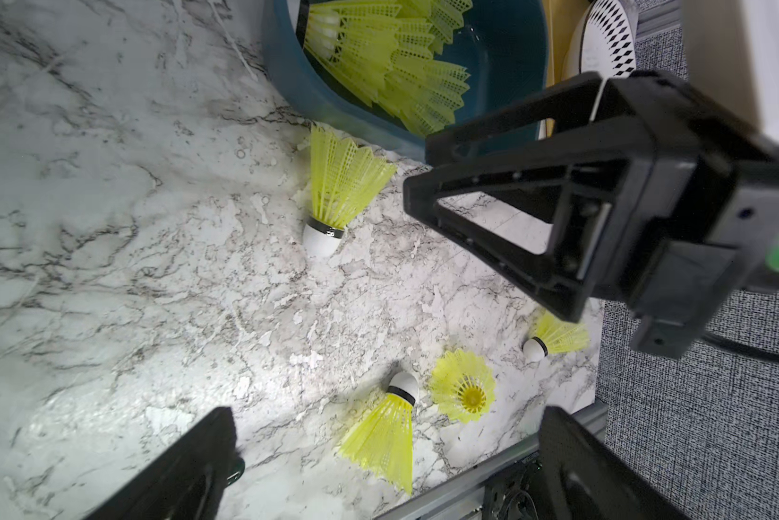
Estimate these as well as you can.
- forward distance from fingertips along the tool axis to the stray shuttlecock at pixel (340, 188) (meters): 0.131
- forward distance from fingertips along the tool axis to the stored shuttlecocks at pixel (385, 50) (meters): 0.174
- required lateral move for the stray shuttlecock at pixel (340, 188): left
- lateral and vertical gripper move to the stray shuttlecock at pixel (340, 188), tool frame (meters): left by 0.025; up by 0.026
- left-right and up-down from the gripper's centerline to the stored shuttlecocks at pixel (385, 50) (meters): right by 0.003; up by 0.099
